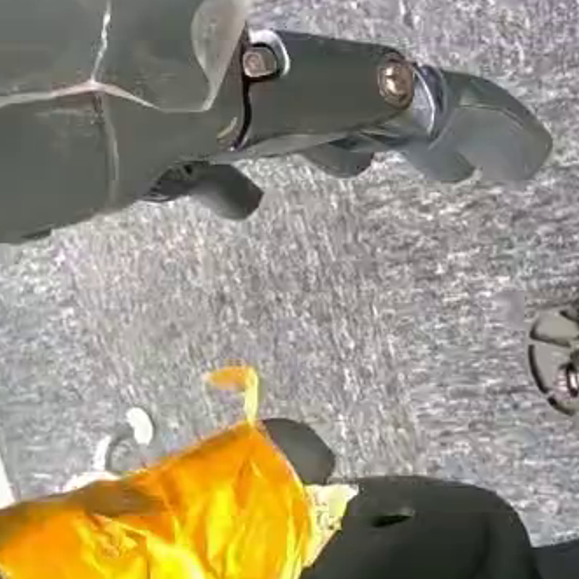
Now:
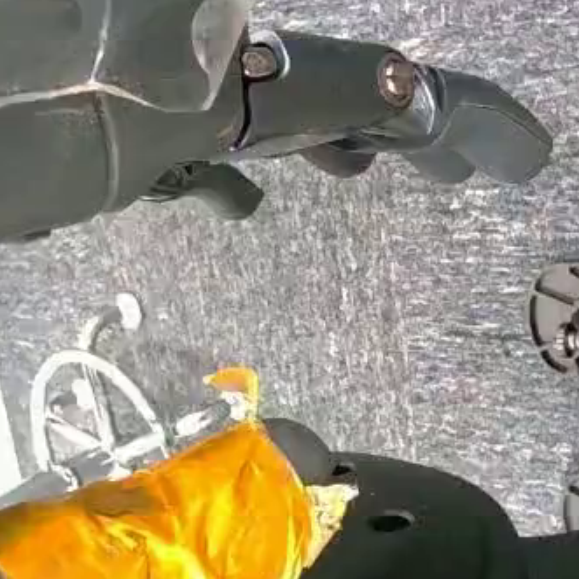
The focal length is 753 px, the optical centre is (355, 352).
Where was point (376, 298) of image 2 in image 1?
[378, 373]
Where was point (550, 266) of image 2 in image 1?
[541, 313]
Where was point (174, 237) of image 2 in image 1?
[174, 345]
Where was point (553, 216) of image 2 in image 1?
[535, 264]
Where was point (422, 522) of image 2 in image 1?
[420, 515]
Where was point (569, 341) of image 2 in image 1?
[571, 381]
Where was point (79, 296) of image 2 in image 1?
[91, 419]
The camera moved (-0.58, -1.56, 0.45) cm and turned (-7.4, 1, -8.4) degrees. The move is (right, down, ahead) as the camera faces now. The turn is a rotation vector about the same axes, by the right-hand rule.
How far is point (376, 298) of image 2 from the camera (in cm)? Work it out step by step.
Same point in image 1: (378, 373)
Lens distortion: small
Without the rotation = (378, 373) rotated by (7.4, -1, 8.4) degrees = (369, 278)
Shift in y = 278 − 298 = -20 px
Pixels from centre = 278 − 352 = -74 px
Depth = (focal length × move down − pixels from centre × move ahead) ÷ shift = (753 × (-1.56) − (-74) × 0.45) ÷ (-20) = (-1174.68 − (-33.3)) ÷ (-20) = -1141.38 ÷ (-20) = 57.1 cm
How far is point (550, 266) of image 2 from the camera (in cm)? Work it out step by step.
Same point in image 1: (541, 313)
Lens distortion: small
Without the rotation = (541, 313) rotated by (7.4, -1, 8.4) degrees = (540, 242)
Shift in y = 242 − 266 = -24 px
Pixels from centre = 242 − 352 = -110 px
Depth = (focal length × move down − pixels from centre × move ahead) ÷ shift = (753 × (-1.56) − (-110) × 0.45) ÷ (-24) = (-1174.68 − (-49.5)) ÷ (-24) = -1125.18 ÷ (-24) = 46.9 cm
